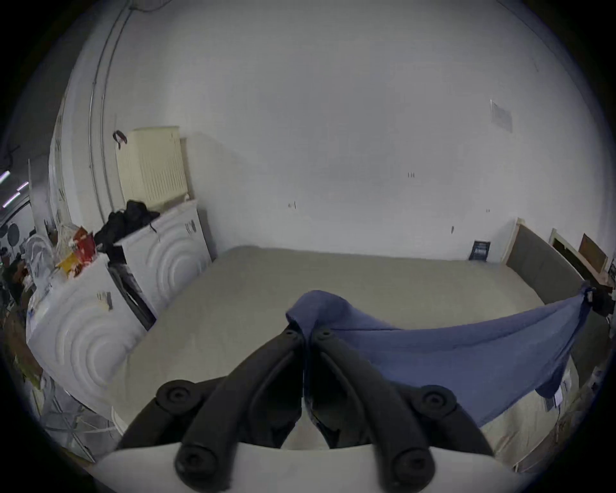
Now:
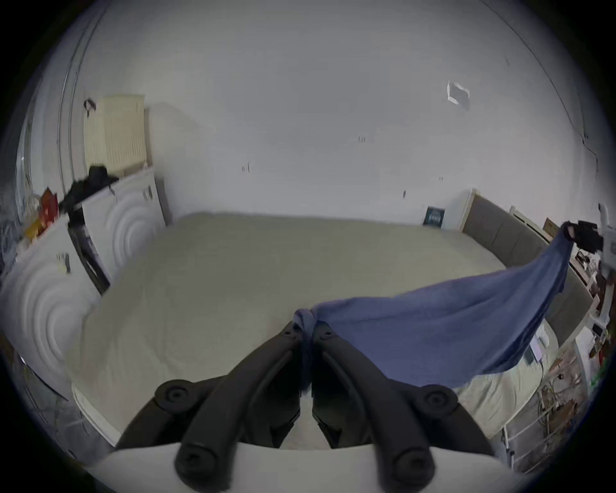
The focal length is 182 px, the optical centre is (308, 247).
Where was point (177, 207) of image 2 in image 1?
[223, 241]
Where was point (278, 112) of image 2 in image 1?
[324, 147]
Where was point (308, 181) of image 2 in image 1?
[356, 220]
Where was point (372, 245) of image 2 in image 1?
[420, 291]
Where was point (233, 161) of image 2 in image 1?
[278, 198]
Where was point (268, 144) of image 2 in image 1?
[314, 181]
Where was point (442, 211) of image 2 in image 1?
[487, 244]
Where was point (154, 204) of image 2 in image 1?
[198, 238]
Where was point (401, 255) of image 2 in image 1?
[448, 302]
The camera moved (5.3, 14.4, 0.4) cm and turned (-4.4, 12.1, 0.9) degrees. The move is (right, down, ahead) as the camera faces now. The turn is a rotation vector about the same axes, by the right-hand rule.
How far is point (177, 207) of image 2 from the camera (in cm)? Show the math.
Match in image 1: (223, 241)
Lens distortion: too large to triangulate
Depth by eye ≈ 104.1 cm
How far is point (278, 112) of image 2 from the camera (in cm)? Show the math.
Match in image 1: (324, 147)
Lens distortion: too large to triangulate
Depth by eye ≈ 78.4 cm
